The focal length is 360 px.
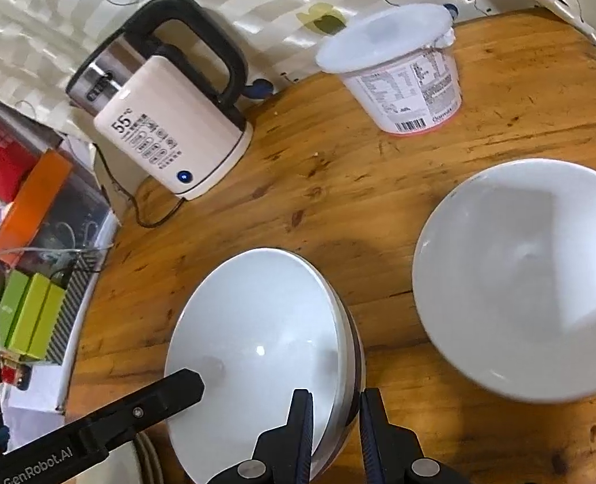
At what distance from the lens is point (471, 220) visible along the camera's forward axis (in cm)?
15.3

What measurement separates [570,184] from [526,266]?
50mm

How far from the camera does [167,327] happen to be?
0.343 m

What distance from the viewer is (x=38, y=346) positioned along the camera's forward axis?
513 millimetres

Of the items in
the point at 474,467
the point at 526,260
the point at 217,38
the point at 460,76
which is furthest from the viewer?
the point at 217,38

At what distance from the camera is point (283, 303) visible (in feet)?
0.536

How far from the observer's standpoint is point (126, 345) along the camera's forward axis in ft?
1.251

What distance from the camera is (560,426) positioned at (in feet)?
0.386

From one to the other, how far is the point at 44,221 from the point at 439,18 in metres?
0.745

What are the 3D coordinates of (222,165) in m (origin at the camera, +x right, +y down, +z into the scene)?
(-0.096, -0.100, 0.441)

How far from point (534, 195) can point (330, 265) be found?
0.505 feet

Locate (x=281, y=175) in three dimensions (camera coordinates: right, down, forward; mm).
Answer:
(-17, -70, 368)

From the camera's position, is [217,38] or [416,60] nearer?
[416,60]

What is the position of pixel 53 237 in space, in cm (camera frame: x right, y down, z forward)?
(-51.9, -3.5, 62.6)

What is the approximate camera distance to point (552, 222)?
14.0 cm

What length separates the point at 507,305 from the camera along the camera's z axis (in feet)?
0.497

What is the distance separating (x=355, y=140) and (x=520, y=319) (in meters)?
0.237

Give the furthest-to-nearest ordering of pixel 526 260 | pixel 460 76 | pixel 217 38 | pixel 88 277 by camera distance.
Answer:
1. pixel 88 277
2. pixel 217 38
3. pixel 460 76
4. pixel 526 260

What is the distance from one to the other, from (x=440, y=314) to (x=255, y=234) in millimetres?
227

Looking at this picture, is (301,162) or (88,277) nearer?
(301,162)

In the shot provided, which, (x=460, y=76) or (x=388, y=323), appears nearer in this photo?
(x=388, y=323)

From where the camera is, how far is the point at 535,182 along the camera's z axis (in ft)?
0.462

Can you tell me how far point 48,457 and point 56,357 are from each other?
1.839 feet
